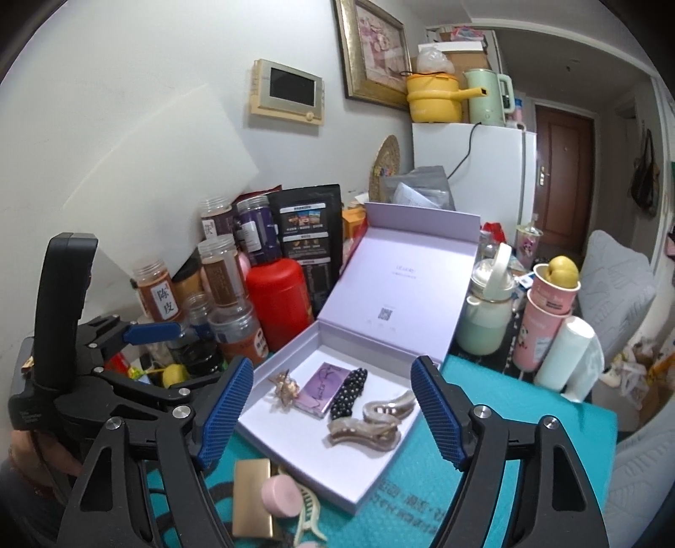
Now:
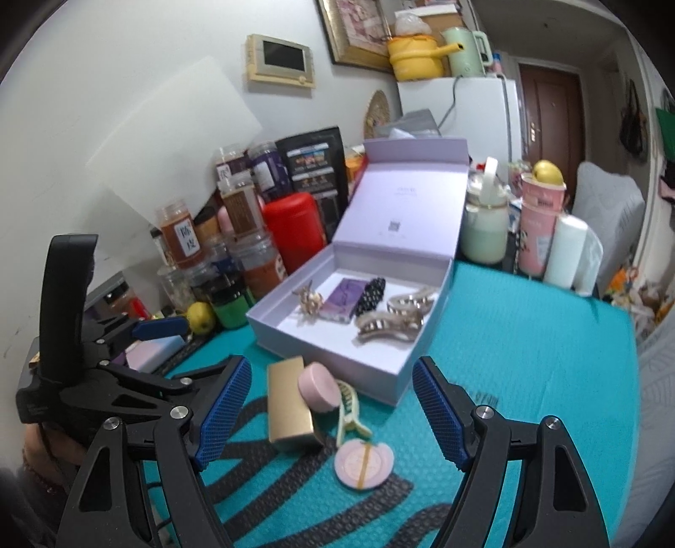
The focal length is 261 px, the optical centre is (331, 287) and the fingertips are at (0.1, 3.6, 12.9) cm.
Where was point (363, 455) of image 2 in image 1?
out of view
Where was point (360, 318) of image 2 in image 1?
[332, 424]
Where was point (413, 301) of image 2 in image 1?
[391, 409]
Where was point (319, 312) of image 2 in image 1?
[293, 402]
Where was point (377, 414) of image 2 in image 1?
[336, 520]
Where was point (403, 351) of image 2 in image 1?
[373, 460]
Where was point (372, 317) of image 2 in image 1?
[344, 424]
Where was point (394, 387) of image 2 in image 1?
[353, 507]
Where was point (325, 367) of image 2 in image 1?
[290, 476]
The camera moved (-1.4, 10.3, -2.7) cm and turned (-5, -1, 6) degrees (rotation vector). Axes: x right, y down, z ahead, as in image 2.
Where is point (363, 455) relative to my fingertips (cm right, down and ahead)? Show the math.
Same point in image 1: out of view, so can't triangulate
Depth by eye ~ 20.3 cm
Right of the camera ~ 2.9 cm
Down from the camera ~ 15.5 cm
From the fingertips = (right, down, depth) - fingertips = (2.9, 15.5, 20.3) - (0.1, 3.6, 12.9) = (2.8, 11.9, 7.4) cm
Would the fingertips close on that exact spot? no
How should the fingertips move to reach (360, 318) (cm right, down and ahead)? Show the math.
Same point in image 1: (332, 424)
Lens distortion: too large to triangulate
Depth by eye ~ 33.5 cm
Right of the camera = (x - centre x) * depth / focal length = (360 - 331) * 33.5 / 261 = 3.7 cm
Down from the camera = (y - centre y) * depth / focal length = (318 - 287) * 33.5 / 261 = 4.0 cm
From the fingertips = (right, down, depth) - fingertips = (3.7, 4.0, 33.5) - (0.1, 3.6, 12.9) = (3.6, 0.4, 20.6) cm
Would the fingertips close on that exact spot? no
